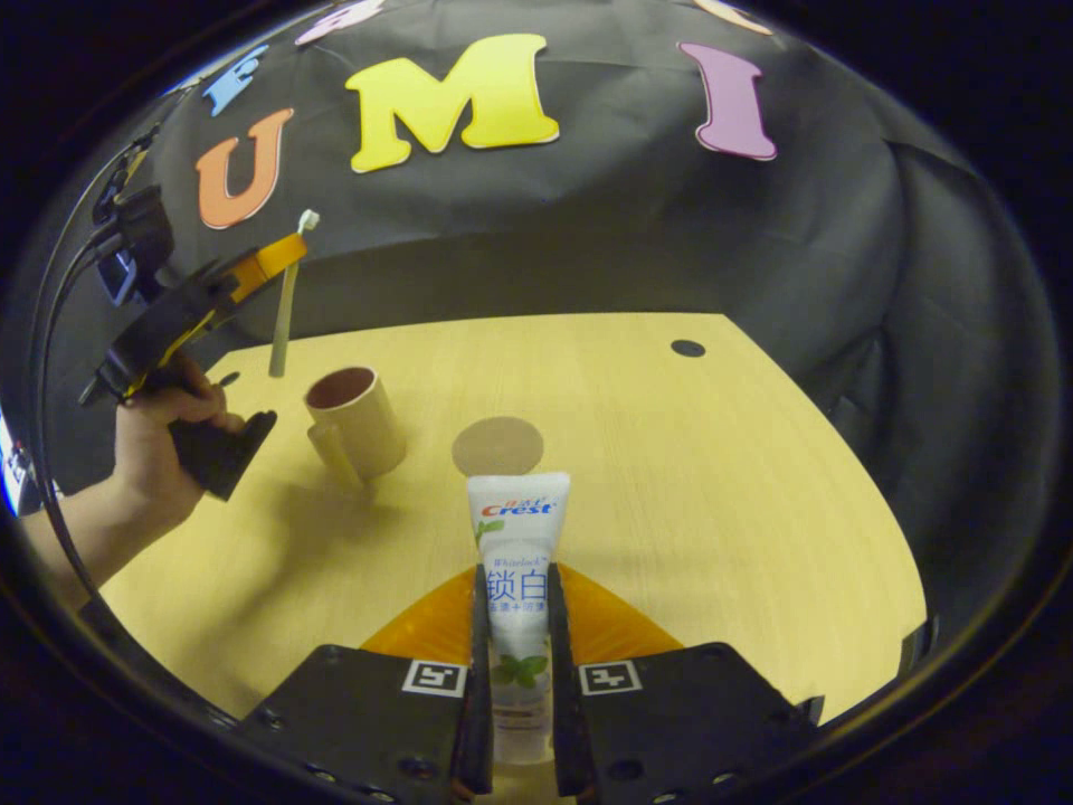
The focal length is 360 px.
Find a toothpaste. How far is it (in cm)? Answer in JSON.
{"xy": [518, 559], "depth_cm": 13.6}
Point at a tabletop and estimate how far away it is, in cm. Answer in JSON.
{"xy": [701, 503], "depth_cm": 28.7}
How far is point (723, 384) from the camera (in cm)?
42.4
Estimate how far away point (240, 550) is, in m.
0.257
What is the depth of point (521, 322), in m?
0.585
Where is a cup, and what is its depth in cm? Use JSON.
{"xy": [354, 423], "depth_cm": 29.2}
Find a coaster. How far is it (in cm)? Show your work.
Pixel: (497, 445)
Opposite edges: (451, 448), (543, 444)
Size in pixels = √((543 - 451)² + (448 - 444)²) = 92 px
Real size ≈ 9.5 cm
Distance from the camera = focal length · real size / size in pixels = 360 · 9.5 / 92 = 37.2 cm
